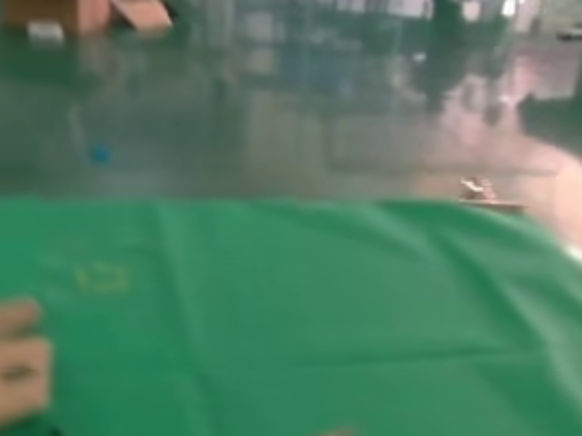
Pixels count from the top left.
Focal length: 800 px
* **farther from lens, point (205, 434) or point (479, 43):** Point (479, 43).
* **point (526, 362)/point (108, 95) farther from lens:** Point (108, 95).
* **distance camera to point (243, 105):** 345 cm.
* **point (344, 204) camera distance:** 83 cm.
